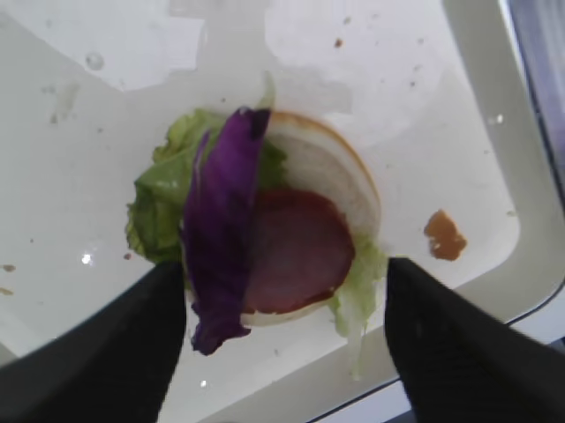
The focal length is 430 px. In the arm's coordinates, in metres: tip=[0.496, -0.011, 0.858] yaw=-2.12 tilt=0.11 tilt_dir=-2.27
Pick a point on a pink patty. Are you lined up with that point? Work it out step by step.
Pink patty: pixel (296, 252)
Where the gripper would land: (276, 239)
Offset right in the picture ≈ 0.007 m
Offset up in the picture ≈ -0.006 m
Picture right, in the arm's axes = (cos(yaw), sin(yaw)) = (cos(-2.12), sin(-2.12)) = (-0.522, -0.853)
Picture up, in the arm's axes = (-sin(yaw), cos(yaw)) = (0.853, -0.522)
Move = offset right × picture right + offset up × picture up = 0.007 × (-0.522, -0.853) + (-0.006) × (0.853, -0.522) = (-0.009, -0.003) m
Target = tip + move = (0.496, -0.011) + (-0.009, -0.003) = (0.487, -0.014) m
Length of the move = √((-0.009)² + (-0.003)²) = 0.009 m
Lined up (within 0.02 m)? 0.009 < 0.02, so yes
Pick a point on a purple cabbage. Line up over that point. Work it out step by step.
Purple cabbage: pixel (222, 225)
Where the gripper would land: (276, 239)
Offset right in the picture ≈ -0.018 m
Offset up in the picture ≈ 0.010 m
Picture right, in the arm's axes = (cos(yaw), sin(yaw)) = (cos(-2.12), sin(-2.12)) = (-0.522, -0.853)
Picture up, in the arm's axes = (-sin(yaw), cos(yaw)) = (0.853, -0.522)
Move = offset right × picture right + offset up × picture up = -0.018 × (-0.522, -0.853) + 0.010 × (0.853, -0.522) = (0.018, 0.010) m
Target = tip + move = (0.496, -0.011) + (0.018, 0.010) = (0.514, -0.001) m
Length of the move = √(0.018² + 0.010²) = 0.021 m
Lined up already (within 0.02 m)? 0.021 ≥ 0.02, so no
